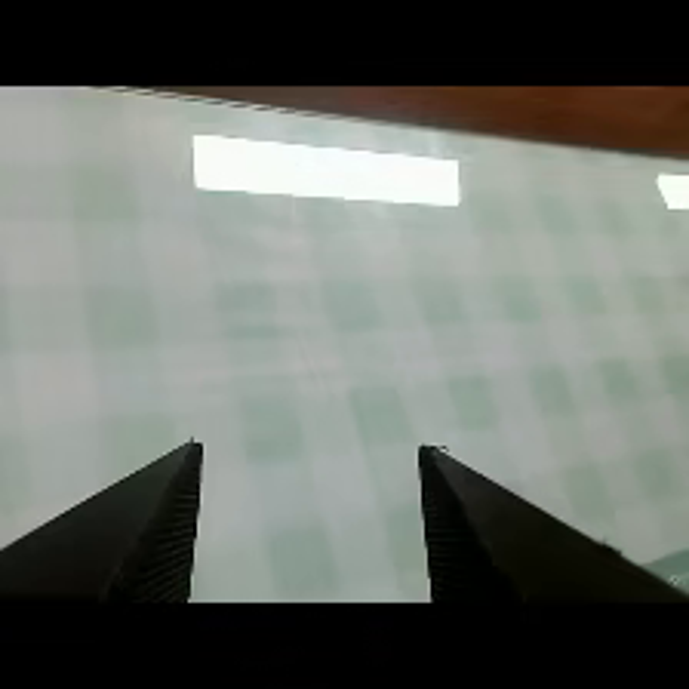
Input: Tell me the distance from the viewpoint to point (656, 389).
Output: 0.610 meters
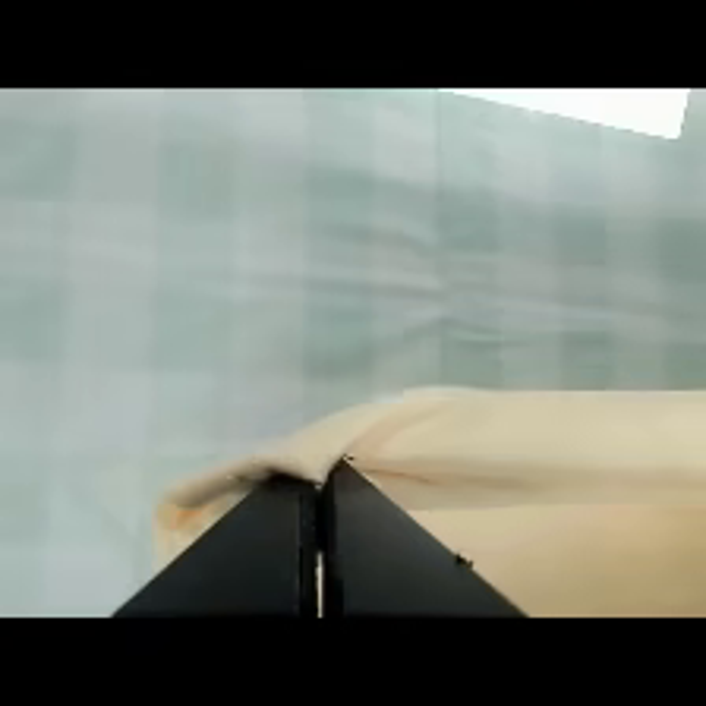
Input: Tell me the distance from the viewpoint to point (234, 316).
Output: 0.379 meters
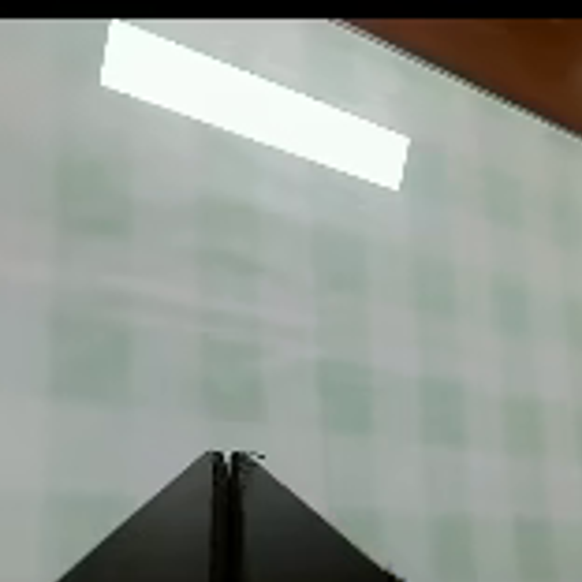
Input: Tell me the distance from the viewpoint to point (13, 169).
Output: 0.397 meters
